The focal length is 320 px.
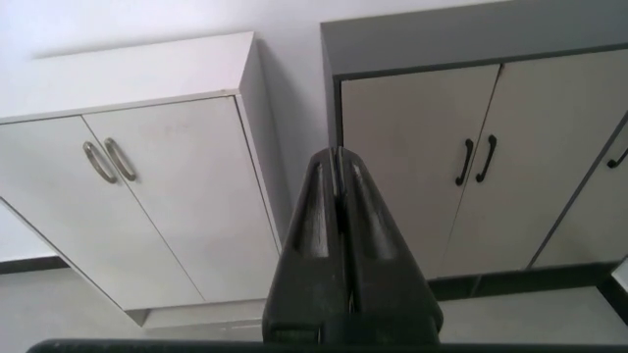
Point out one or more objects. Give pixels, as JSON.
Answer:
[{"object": "white cabinet", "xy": [146, 186]}]

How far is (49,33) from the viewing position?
733 mm

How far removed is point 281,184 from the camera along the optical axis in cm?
91.5

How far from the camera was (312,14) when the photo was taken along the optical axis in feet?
2.41

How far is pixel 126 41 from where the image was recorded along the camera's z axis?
0.75m

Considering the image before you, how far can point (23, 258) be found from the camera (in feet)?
4.11

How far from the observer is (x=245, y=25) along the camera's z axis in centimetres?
74.1

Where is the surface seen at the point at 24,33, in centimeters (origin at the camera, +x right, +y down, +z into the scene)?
(-65.8, -32.4, 73.1)

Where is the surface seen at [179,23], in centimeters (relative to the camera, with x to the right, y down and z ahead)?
(-30.4, -34.9, 73.1)

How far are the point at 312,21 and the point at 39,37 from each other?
631 millimetres

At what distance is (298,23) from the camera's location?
29.31 inches

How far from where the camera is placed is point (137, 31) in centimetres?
73.8
